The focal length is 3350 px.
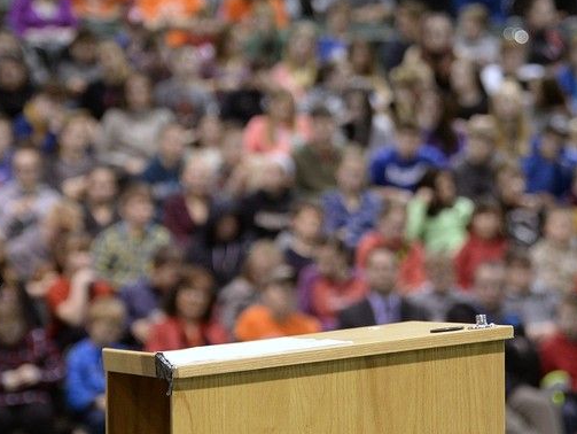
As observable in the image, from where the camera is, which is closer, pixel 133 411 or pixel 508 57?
pixel 133 411

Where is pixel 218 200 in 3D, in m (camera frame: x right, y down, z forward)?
(-0.37, -0.09, 17.58)

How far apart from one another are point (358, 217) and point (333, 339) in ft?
42.8

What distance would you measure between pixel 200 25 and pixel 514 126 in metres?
2.28

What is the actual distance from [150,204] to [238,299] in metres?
1.03

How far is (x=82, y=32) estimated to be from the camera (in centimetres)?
2030

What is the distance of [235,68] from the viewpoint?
67.8 feet

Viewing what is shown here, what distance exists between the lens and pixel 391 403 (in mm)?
4950

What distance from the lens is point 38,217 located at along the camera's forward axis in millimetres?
16958

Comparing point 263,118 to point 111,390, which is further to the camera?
point 263,118

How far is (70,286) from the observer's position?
1593 centimetres

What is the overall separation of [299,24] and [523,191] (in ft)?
9.22

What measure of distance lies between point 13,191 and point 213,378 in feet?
41.3

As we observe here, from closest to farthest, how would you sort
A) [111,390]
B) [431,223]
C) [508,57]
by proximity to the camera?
1. [111,390]
2. [431,223]
3. [508,57]

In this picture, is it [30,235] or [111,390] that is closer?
[111,390]

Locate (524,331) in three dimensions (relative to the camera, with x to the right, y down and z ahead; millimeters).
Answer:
(1157, 559, 16420)

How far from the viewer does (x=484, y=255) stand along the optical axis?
1740cm

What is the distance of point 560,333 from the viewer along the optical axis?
53.2ft

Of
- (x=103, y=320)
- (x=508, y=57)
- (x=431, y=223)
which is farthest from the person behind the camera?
(x=508, y=57)

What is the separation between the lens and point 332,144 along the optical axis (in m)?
19.1

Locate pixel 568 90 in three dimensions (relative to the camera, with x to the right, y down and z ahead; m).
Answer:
(1.86, -0.84, 22.26)

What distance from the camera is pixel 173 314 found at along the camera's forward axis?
15.6m

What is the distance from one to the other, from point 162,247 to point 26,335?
5.82ft
